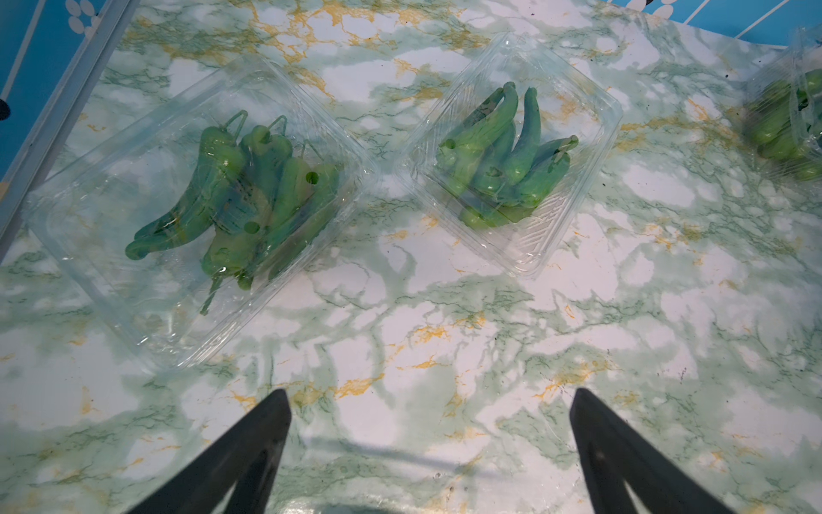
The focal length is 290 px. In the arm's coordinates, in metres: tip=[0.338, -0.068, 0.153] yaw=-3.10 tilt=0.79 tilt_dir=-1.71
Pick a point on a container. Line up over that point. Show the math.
Container: at (121, 186)
Going straight down, the gripper lands at: (393, 366)
Error right in the picture ≈ -0.223 m
Error up in the picture ≈ 0.131 m
Picture right, in the arm's axes = (cos(yaw), sin(yaw)) = (cos(-3.10), sin(-3.10)) = (-0.999, -0.042)
Picture up, in the arm's axes = (-sin(yaw), cos(yaw)) = (0.042, -0.999)
Move = error right × picture right + error up × picture up = -0.223 × (-0.999, -0.042) + 0.131 × (0.042, -0.999) = (0.228, -0.122) m
Target = tip + move = (0.338, -0.068) + (0.228, -0.122) = (0.566, -0.190) m
Distance to move = √(0.228² + (-0.122)²) = 0.259 m
Lined up already (within 0.02 m)? 0.259 ≥ 0.02, so no
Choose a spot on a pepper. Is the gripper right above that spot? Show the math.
Pepper: at (515, 168)
Going straight down, the gripper lands at: (393, 366)
Error right in the picture ≈ 0.089 m
Error up in the picture ≈ 0.141 m
Picture right, in the arm's axes = (cos(yaw), sin(yaw)) = (cos(-3.10), sin(-3.10)) = (-0.999, -0.042)
Picture up, in the arm's axes = (-sin(yaw), cos(yaw)) = (0.042, -0.999)
Move = error right × picture right + error up × picture up = 0.089 × (-0.999, -0.042) + 0.141 × (0.042, -0.999) = (-0.083, -0.145) m
Target = tip + move = (0.338, -0.068) + (-0.083, -0.145) = (0.255, -0.213) m
Distance to move = √((-0.083)² + (-0.145)²) = 0.167 m
Lined up (within 0.02 m)? 0.167 ≥ 0.02, so no
